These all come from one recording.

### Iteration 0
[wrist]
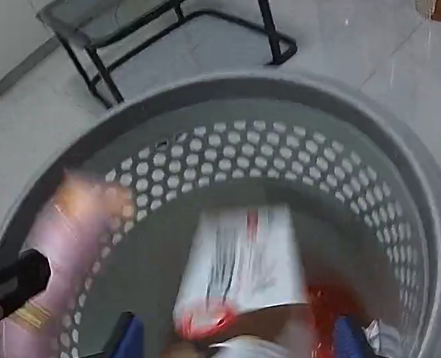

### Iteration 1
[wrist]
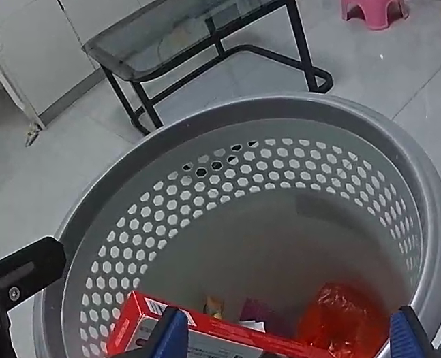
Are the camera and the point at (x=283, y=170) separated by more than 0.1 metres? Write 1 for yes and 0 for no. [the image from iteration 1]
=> 1
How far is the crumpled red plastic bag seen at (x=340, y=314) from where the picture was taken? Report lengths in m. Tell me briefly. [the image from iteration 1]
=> 0.4 metres, roughly.
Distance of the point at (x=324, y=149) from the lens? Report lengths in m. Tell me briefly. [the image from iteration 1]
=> Somewhere near 0.3 metres.
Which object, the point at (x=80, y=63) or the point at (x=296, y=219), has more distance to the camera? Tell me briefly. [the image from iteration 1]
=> The point at (x=80, y=63).
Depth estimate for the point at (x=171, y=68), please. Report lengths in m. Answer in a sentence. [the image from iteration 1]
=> It's 1.2 metres away.
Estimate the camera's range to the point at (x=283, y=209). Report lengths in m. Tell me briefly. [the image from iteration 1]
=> Looks like 0.4 metres.
